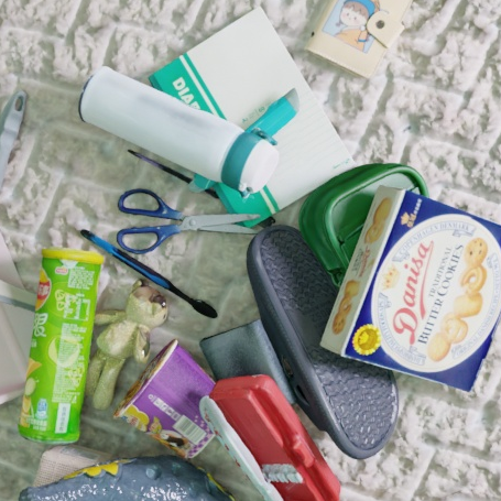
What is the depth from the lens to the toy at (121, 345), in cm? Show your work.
Edges: (151, 283), (93, 408)
True size parallel to the image plane ≈ 15.7 cm
Size in pixels = √((151 − 93)² + (408 − 283)²) = 138 px
Focal length ≈ 1010 px
Depth = focal length × true size / size in pixels = 1010 × 15.7 / 138 = 114.9 cm
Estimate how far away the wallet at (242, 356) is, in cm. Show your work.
Edges: (255, 319), (291, 403)
True size parallel to the image plane ≈ 10.0 cm
Size in pixels = √((291 − 255)² + (403 − 319)²) = 91 px
Depth = focal length × true size / size in pixels = 1010 × 10.0 / 91 = 111.0 cm
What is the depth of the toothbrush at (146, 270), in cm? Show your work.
Edges: (80, 229), (217, 317)
True size parallel to the image plane ≈ 18.8 cm
Size in pixels = √((217 − 80)² + (317 − 229)²) = 163 px
Depth = focal length × true size / size in pixels = 1010 × 18.8 / 163 = 116.5 cm
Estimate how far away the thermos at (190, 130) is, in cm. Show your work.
Edges: (83, 90), (273, 174)
True size parallel to the image plane ≈ 22.7 cm
Size in pixels = √((273 − 83)² + (174 − 90)²) = 208 px
Depth = focal length × true size / size in pixels = 1010 × 22.7 / 208 = 110.2 cm
